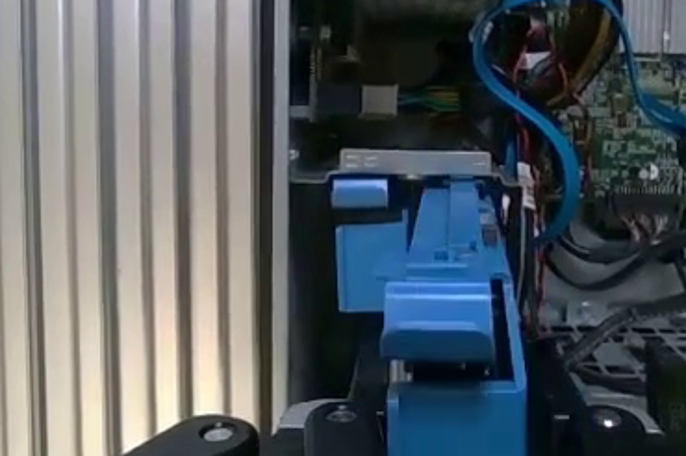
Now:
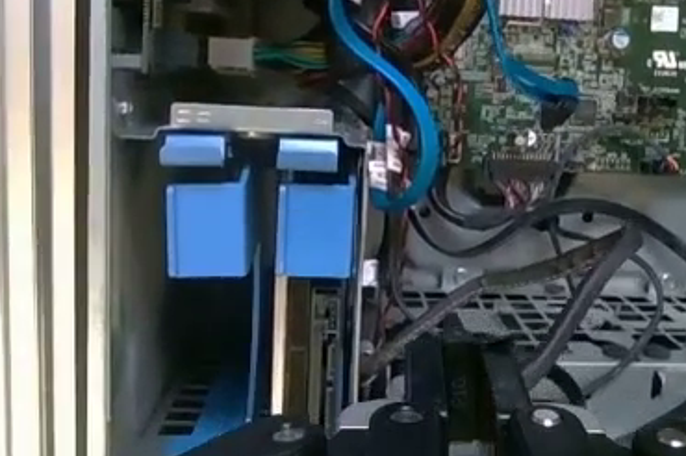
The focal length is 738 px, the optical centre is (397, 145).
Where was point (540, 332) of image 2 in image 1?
[677, 366]
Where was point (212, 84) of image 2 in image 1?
[359, 129]
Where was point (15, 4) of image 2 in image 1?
[160, 59]
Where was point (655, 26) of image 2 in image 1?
out of view
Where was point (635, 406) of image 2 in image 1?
out of view
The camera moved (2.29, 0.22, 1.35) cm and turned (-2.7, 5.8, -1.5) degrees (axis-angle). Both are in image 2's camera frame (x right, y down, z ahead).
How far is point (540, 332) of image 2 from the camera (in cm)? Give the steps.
In image 1: (677, 366)
Lens distortion: small
Corrected for the turn = (677, 366) rotated by (2.7, -5.8, 1.5) degrees = (586, 328)
Shift in x = 586 - 540 = 46 px
Pixels from centre = 586 - 397 = 189 px
Depth = (focal length × move right - pixels from centre × move ahead) / shift = (738 × 2.29 - 189 × 1.35) / 46 = (1690.02 - 255.15) / 46 = 1434.87 / 46 = 31.2 cm
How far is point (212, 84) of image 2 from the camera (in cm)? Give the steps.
In image 1: (359, 129)
Lens distortion: small
Corrected for the turn = (359, 129) rotated by (2.7, -5.8, 1.5) degrees = (284, 92)
Shift in x = 284 - 212 = 72 px
Pixels from centre = 284 - 397 = -113 px
Depth = (focal length × move right - pixels from centre × move ahead) / shift = (738 × 2.29 - (-113) × 1.35) / 72 = (1690.02 - (-152.55)) / 72 = 1842.57 / 72 = 25.6 cm
